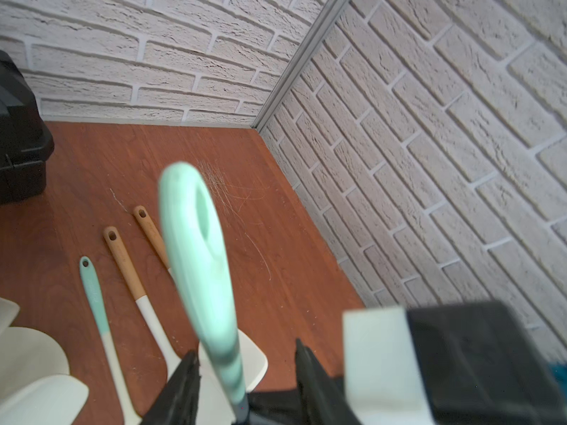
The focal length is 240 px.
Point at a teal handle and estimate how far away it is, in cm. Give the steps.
Pixel: (88, 273)
Opposite edges: (83, 256), (106, 332)
Apparent span = sqrt((106 - 83)^2 + (332 - 256)^2) = 79 px
Real span: about 11.2 cm
Distance from the camera = focal length * real span / apparent span = 240 * 11.2 / 79 = 34.0 cm
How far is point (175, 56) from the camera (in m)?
0.505
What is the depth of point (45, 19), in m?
0.361
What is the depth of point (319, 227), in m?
0.759
